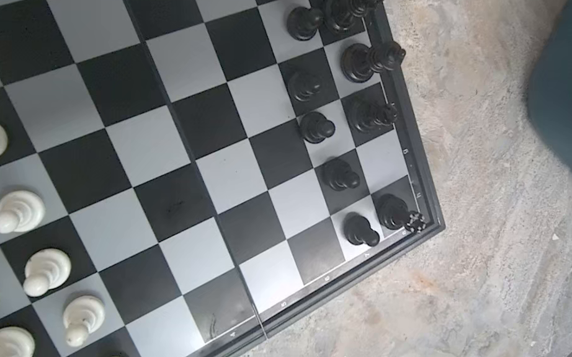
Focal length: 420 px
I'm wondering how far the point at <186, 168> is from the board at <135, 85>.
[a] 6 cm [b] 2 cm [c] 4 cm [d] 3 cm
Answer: c
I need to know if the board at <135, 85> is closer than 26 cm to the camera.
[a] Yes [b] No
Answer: a
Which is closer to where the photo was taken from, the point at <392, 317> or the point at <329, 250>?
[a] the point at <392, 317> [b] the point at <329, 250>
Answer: b
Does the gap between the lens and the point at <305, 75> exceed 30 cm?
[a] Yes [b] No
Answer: b
